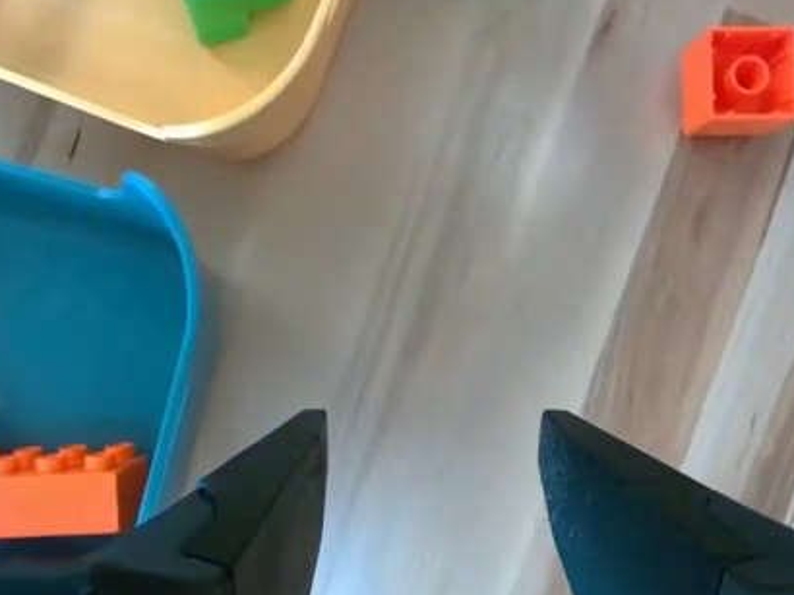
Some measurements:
**Suppose another picture is butted against this photo's right edge. Is the blue bin near x=43, y=295 nearer that shared border than the opposite edge? Return JSON.**
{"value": "no"}

**Would the horizontal pixel coordinate of the centre be smaller than that of the blue bin near x=43, y=295? Return JSON.**
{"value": "no"}

**Which border of the image, right or left, is farther from the long red-orange block near x=26, y=493? Return JSON.**
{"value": "right"}

